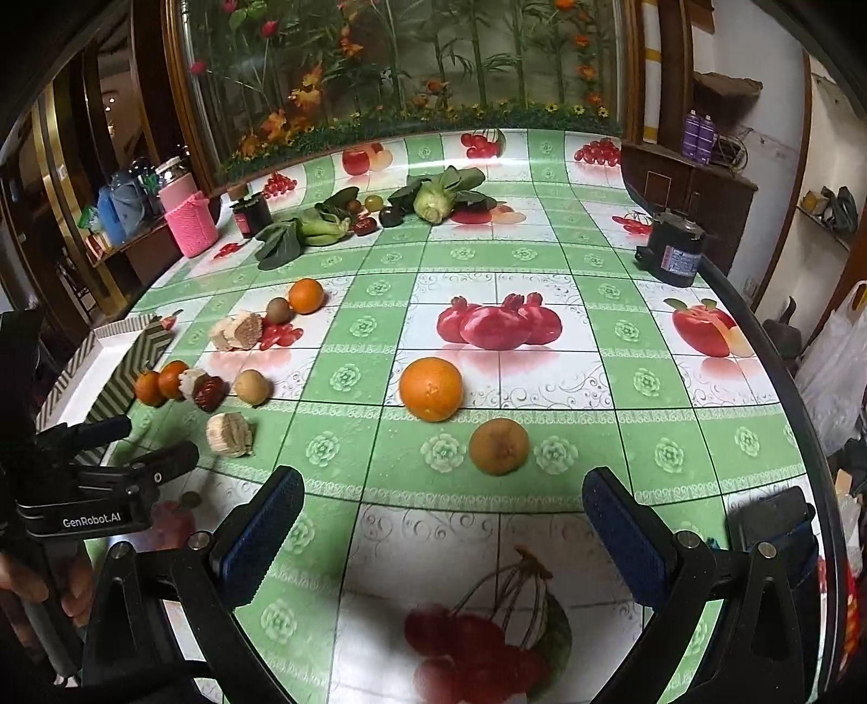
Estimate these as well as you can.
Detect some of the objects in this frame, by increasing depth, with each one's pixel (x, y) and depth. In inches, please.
- brown kiwi fruit: [498, 447], 5.9 in
- orange fruit: [431, 388], 6.5 in
- orange fruit: [169, 382], 7.8 in
- black cylindrical container: [672, 254], 9.0 in
- brown kiwi fruit: [278, 311], 9.6 in
- orange fruit: [306, 295], 9.7 in
- dark red date: [366, 226], 13.7 in
- black cylindrical container: [252, 213], 15.9 in

